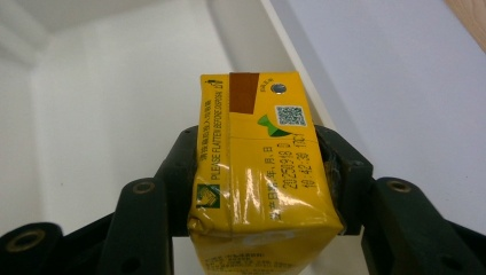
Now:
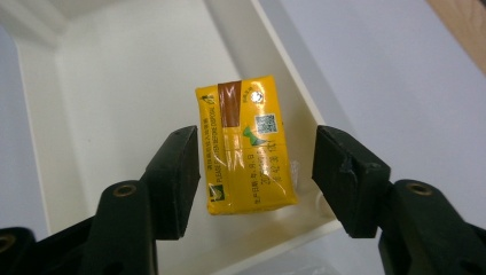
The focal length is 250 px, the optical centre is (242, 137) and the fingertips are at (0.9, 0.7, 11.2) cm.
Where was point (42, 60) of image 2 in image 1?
[15, 79]
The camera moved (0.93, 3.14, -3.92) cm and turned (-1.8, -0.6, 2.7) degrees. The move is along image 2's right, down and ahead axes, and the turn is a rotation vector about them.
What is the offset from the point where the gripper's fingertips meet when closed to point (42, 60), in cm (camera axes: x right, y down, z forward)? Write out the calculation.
Match in image 1: (15, 79)
Lens distortion: small
With the camera's turn undone = (15, 79) rotated by (1.8, 0.6, -2.7) degrees = (15, 82)
Parallax in x = 15 - 42 = -27 px
Pixels from centre = 15 - 242 = -227 px
Depth = (focal length * move right - pixels from centre * move ahead) / parallax = (250 * 0.93 - (-227) * (-3.92)) / (-27) = (232.5 - 889.84) / (-27) = -657.34 / (-27) = 24.3 cm
Right of the camera: about -19.6 cm
Down from the camera: about -7.6 cm
Offset = (right, down, depth) - fingertips = (-19.6, -7.6, 24.3) - (0.9, 0.7, 11.2) = (-20.5, -8.3, 13.1) cm
If I closed now, would that point be between the fingertips? no
